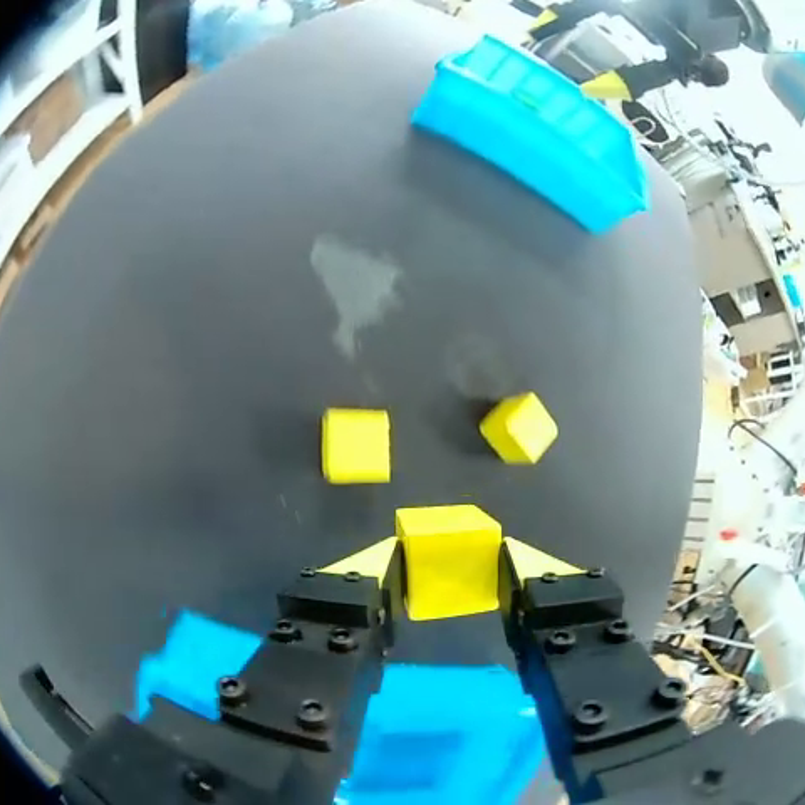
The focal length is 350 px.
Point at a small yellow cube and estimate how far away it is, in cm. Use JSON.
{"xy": [519, 428], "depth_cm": 20.4}
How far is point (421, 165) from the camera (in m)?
0.234
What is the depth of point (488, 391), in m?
0.232
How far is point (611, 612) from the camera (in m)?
0.067
